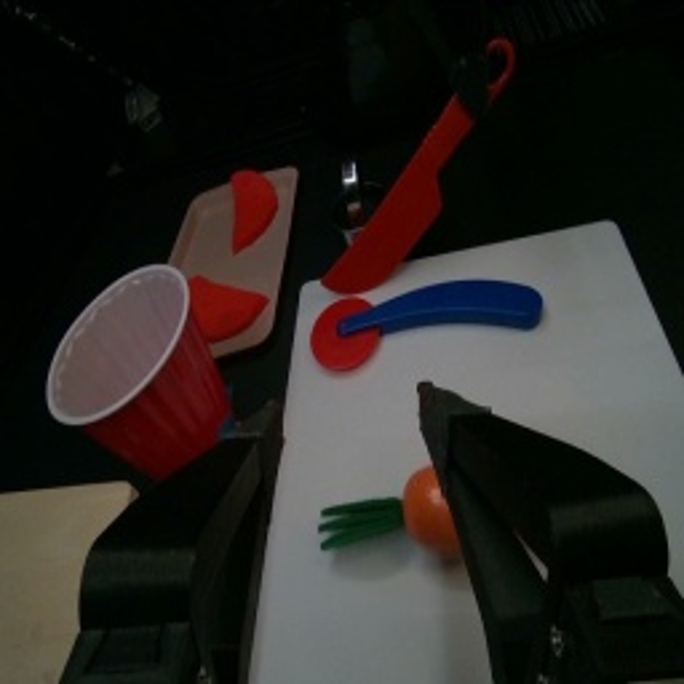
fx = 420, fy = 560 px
The Euclidean distance from the white board near <575, 402> to the toy carrot near <428, 508> measures 4.7 inches.
Out of the toy carrot near <428, 508> and pixel <538, 410>, closest to the camera is the toy carrot near <428, 508>.
The straight-line distance between pixel <295, 394> and pixel <313, 244> is 5.3 inches.
The range offset of pixel <313, 244> beyond the white board near <575, 402> is 5.9 inches.
As the crow flies, pixel <639, 228> to pixel <327, 581> is 11.9 inches.
The picture puts pixel <295, 394> at a depth of 12.9 inches.
When pixel <100, 348> and pixel <444, 610> are compared by distance to the camera, the closer is pixel <444, 610>.
